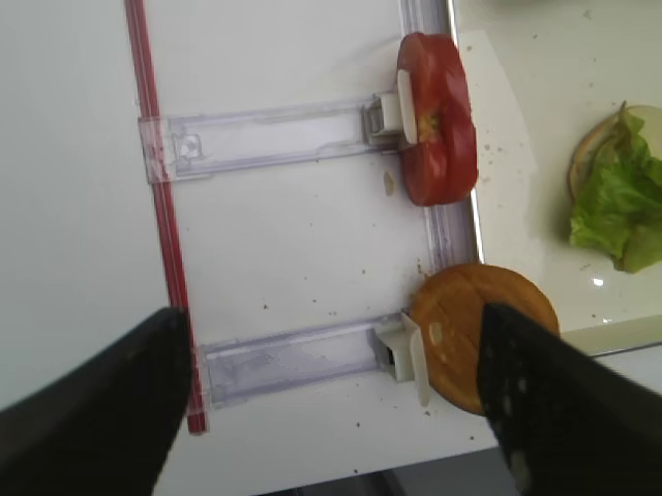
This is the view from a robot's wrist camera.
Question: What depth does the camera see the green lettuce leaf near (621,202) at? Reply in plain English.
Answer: Seen from the camera, the green lettuce leaf near (621,202) lies at a depth of 29.5 centimeters.

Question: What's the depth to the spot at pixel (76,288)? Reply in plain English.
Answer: Relative to the camera, the spot at pixel (76,288) sits at a depth of 30.2 centimeters.

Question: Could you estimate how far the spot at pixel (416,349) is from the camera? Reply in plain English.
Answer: The spot at pixel (416,349) appears at a camera distance of 28.4 centimeters.

